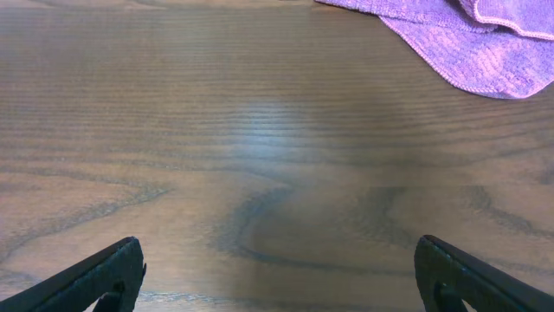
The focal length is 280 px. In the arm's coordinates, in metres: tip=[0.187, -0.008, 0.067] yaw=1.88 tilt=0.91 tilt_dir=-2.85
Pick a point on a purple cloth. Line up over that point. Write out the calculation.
Purple cloth: pixel (481, 39)
Going straight down, the gripper lands at: (271, 276)
Gap right in the picture ≈ 0.179 m
Gap up in the picture ≈ 0.188 m
Picture right, in the arm's axes = (cos(yaw), sin(yaw)) = (cos(1.88), sin(1.88)) = (-0.304, 0.953)
Picture up, in the arm's axes = (-sin(yaw), cos(yaw)) = (-0.953, -0.304)
Move = gap right * picture right + gap up * picture up = 0.179 * (-0.304, 0.953) + 0.188 * (-0.953, -0.304) = (-0.234, 0.113) m
Target = tip + move = (0.187, -0.008) + (-0.234, 0.113) = (-0.047, 0.105) m
Length of the move = sqrt((-0.234)^2 + 0.113^2) = 0.260 m
Already lined up (within 0.02 m)? 0.260 >= 0.02, so no
